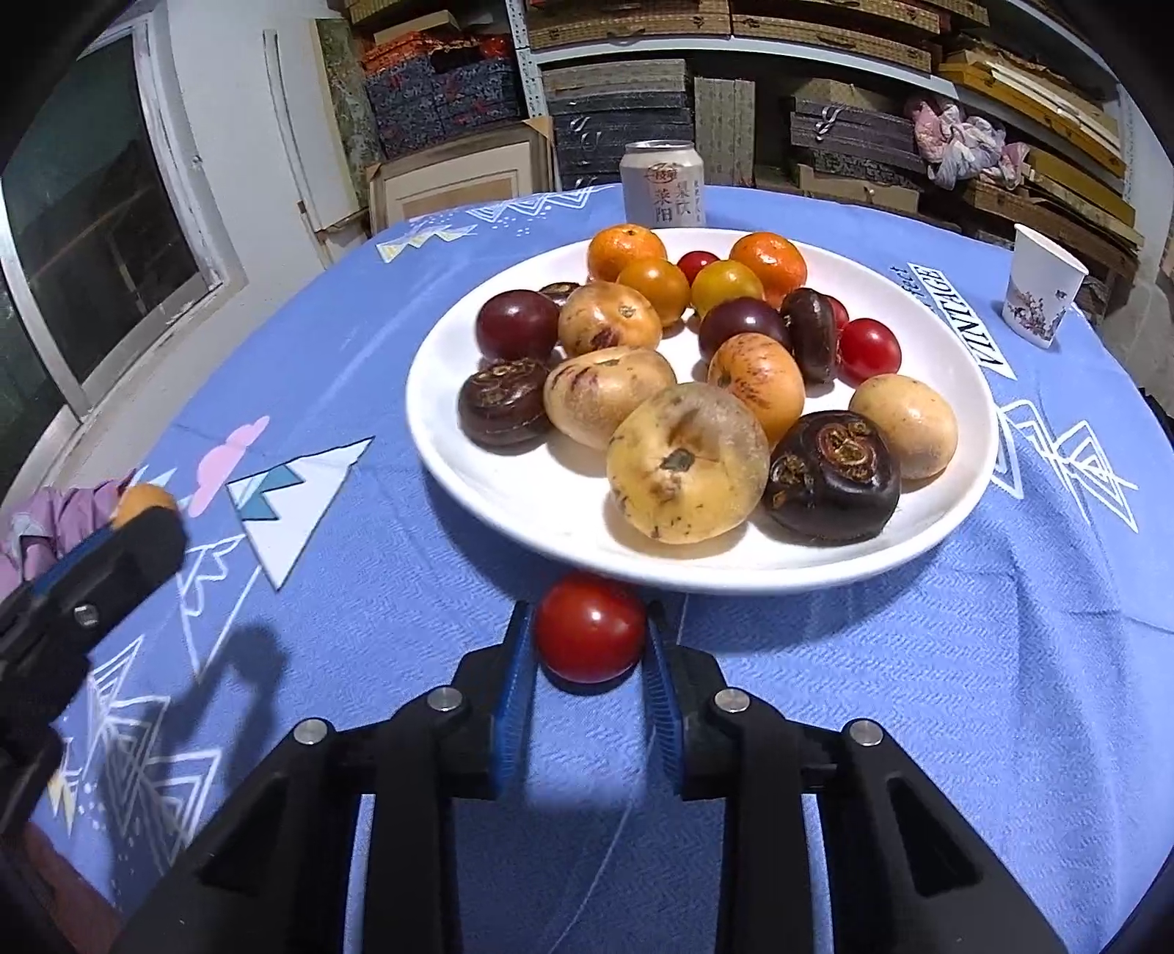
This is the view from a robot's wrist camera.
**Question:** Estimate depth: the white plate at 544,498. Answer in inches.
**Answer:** Around 6.1 inches.

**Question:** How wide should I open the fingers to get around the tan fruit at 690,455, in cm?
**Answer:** It measures about 4.5 centimeters.

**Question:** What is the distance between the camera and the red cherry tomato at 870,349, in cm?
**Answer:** It's roughly 16.6 centimeters from the lens.

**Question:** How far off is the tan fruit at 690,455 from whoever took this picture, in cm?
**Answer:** Somewhere near 11.6 centimeters.

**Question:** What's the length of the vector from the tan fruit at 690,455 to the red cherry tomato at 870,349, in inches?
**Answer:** They're about 4.9 inches apart.

